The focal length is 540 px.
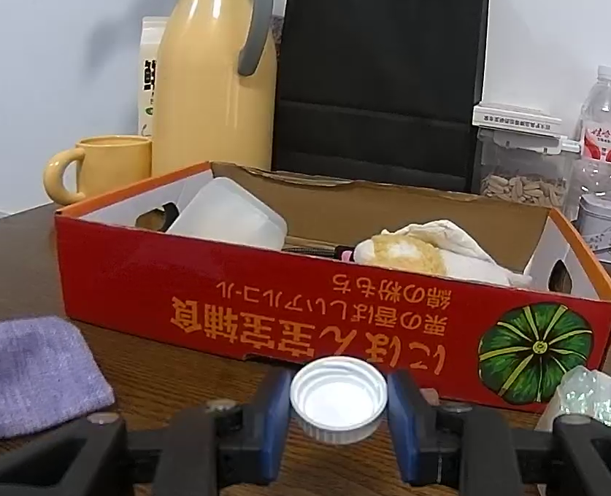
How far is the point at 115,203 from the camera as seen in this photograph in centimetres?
37.2

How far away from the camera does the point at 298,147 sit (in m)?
0.681

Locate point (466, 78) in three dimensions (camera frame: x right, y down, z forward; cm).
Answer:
(17.9, -19.2, 57.3)

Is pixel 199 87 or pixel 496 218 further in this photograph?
pixel 199 87

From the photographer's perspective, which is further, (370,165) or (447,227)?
(370,165)

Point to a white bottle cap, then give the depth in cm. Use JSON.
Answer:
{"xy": [339, 400], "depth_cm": 13.5}

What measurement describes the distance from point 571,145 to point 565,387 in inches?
16.22

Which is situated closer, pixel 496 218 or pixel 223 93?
pixel 496 218

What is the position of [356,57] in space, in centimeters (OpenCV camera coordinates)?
(6.0, -23.1, 62.7)

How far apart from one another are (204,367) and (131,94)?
730 millimetres

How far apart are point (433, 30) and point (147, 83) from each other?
1.188 feet

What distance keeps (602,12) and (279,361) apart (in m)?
0.619

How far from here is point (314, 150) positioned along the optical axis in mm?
673

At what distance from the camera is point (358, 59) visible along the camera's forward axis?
627mm

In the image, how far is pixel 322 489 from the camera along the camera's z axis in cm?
20.9

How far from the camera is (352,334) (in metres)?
0.276

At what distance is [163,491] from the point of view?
6.8 centimetres

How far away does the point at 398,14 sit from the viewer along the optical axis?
1.945ft
